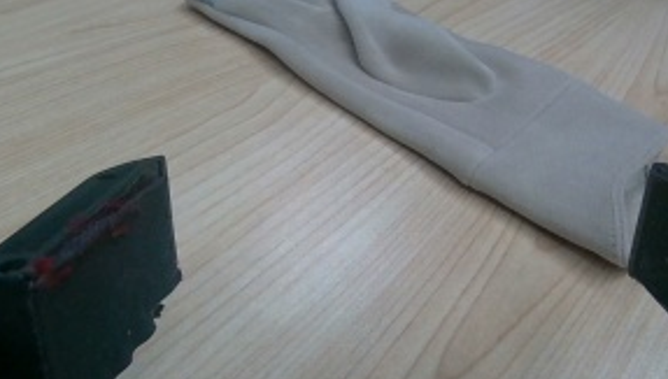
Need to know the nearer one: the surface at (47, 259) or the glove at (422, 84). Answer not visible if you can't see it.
the surface at (47, 259)
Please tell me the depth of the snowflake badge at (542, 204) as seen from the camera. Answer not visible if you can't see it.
not visible
